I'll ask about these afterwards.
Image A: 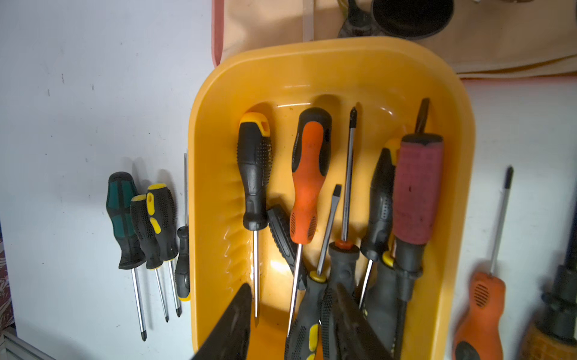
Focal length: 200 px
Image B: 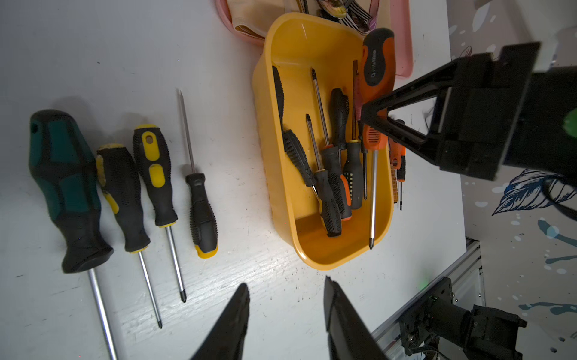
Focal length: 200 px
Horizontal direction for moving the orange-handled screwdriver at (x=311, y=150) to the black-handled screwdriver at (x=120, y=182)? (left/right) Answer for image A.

left

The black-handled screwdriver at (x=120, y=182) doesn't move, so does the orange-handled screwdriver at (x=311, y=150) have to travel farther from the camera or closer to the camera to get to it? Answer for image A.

farther

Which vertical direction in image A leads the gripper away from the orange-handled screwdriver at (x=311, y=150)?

down

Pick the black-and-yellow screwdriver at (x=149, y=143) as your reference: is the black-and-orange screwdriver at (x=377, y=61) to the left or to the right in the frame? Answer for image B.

right

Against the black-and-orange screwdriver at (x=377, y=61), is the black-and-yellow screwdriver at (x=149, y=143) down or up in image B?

down

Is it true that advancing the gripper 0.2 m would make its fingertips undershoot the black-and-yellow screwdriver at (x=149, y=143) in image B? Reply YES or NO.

NO

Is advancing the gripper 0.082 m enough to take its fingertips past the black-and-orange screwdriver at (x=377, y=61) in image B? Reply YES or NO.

NO

